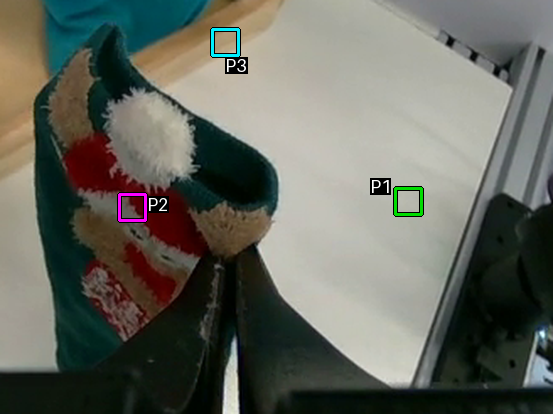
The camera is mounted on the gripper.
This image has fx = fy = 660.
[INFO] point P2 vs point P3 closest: point P2
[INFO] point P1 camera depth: 59 centimetres
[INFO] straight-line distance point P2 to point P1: 48 centimetres
